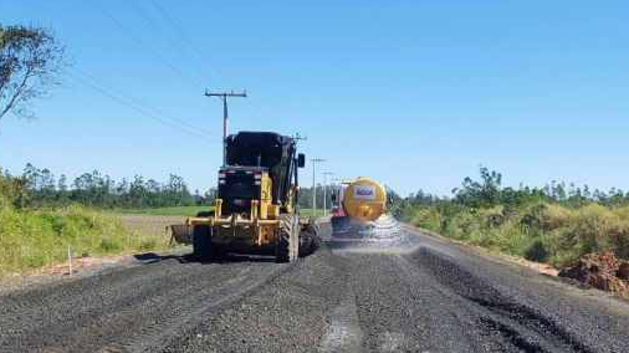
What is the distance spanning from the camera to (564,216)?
1141 inches

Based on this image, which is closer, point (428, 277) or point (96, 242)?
point (428, 277)

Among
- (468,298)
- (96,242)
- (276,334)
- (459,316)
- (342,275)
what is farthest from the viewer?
(96,242)

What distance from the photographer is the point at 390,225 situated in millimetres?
27175

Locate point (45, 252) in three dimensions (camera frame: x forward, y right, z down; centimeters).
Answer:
(1965, -776, 222)

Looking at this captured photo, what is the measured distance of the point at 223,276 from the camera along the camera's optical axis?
14.8m

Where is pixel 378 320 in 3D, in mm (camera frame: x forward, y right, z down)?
(10189, 995, 2228)

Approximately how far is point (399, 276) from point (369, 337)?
7258 millimetres

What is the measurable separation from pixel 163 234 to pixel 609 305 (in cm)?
2680

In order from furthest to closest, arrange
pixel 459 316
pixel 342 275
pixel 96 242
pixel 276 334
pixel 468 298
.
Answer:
pixel 96 242
pixel 342 275
pixel 468 298
pixel 459 316
pixel 276 334

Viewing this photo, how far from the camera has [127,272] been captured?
1551 cm

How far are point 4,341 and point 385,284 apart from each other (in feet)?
27.4

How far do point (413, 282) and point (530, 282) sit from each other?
3121 mm

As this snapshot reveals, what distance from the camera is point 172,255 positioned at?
20.0 metres

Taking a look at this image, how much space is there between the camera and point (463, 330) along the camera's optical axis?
9436 mm

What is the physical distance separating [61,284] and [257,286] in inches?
163

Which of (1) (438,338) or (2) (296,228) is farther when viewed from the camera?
(2) (296,228)

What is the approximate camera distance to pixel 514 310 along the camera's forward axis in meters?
10.8

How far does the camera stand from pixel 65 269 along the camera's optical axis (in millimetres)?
17156

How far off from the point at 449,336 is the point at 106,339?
4430 millimetres

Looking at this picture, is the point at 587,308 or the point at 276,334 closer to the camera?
the point at 276,334

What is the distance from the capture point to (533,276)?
58.9 ft

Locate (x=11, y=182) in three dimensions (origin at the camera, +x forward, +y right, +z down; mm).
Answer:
(29336, -12964, 255)
